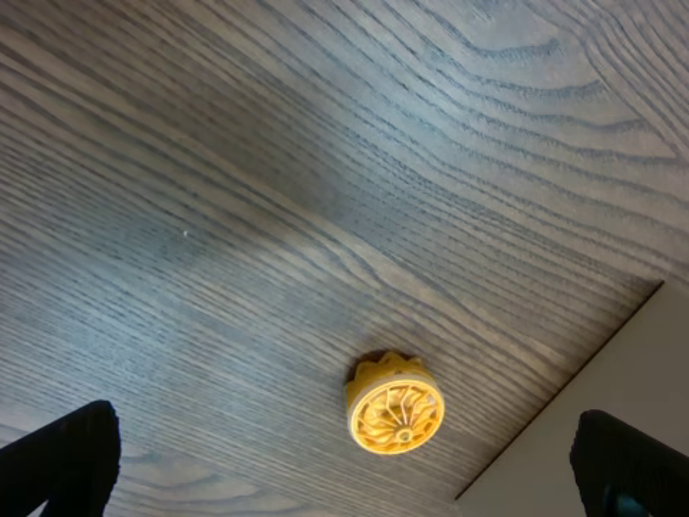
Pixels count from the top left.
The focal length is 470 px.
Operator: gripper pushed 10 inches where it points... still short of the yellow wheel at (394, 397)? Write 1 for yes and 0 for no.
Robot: 0
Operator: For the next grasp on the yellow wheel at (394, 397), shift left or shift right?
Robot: The yellow wheel at (394, 397)? right.
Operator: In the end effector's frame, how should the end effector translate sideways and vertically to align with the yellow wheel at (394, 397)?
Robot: Shift 0.9 inches right and 3.7 inches down.
